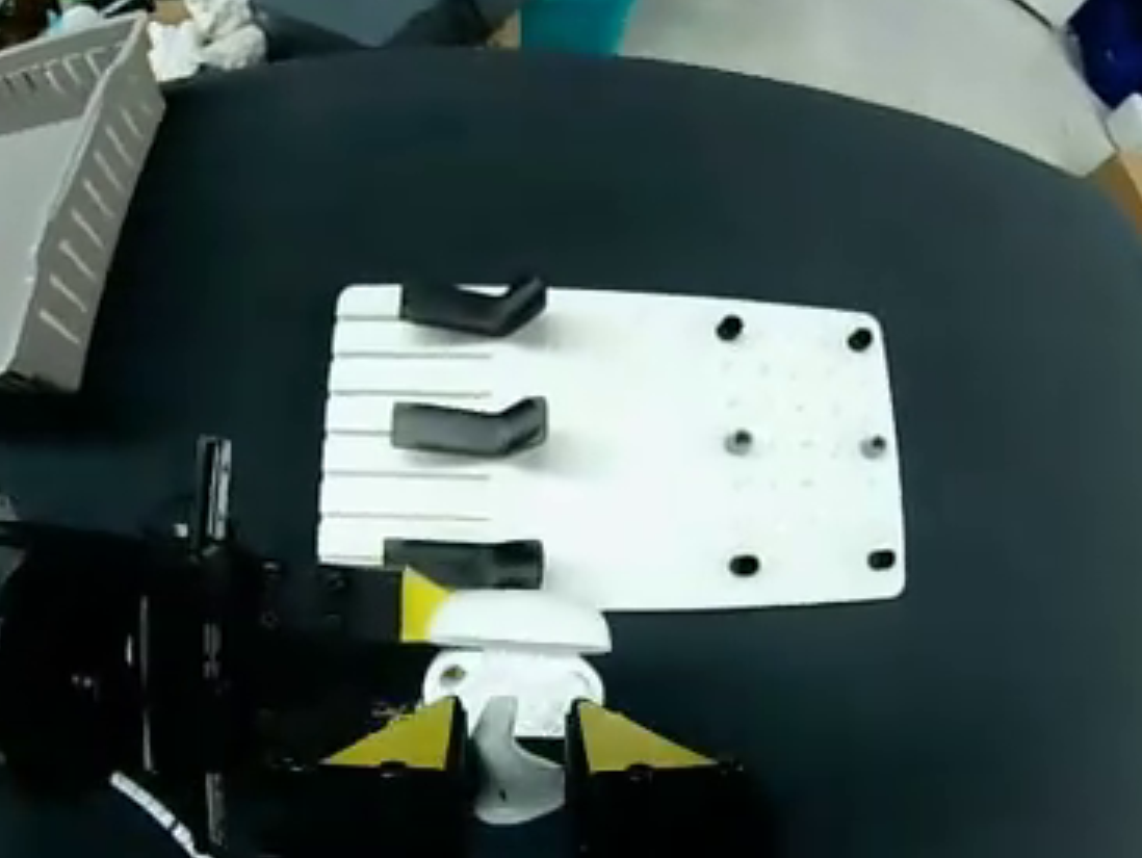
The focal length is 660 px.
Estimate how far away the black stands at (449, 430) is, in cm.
28.8
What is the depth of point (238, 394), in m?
0.319
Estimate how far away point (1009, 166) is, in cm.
38.3
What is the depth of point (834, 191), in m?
0.361
